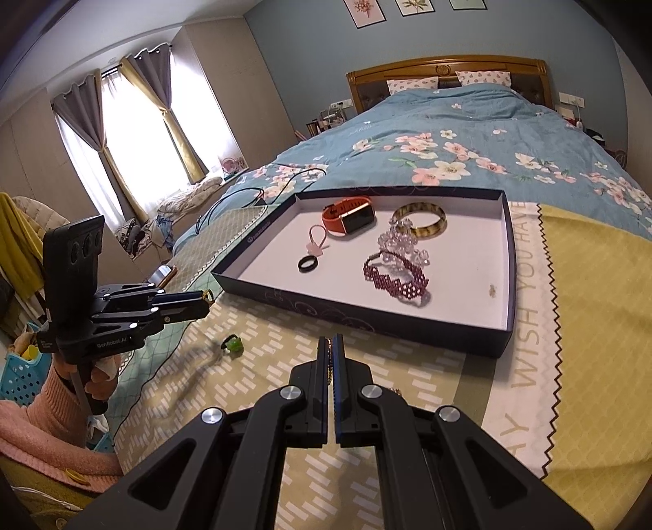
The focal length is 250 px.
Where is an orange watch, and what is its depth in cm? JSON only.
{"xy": [349, 214], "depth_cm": 27.8}
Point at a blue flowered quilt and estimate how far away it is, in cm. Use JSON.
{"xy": [483, 135], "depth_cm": 68.8}
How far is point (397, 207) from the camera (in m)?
0.298
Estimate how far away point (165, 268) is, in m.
0.411
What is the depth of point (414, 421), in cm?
6.3
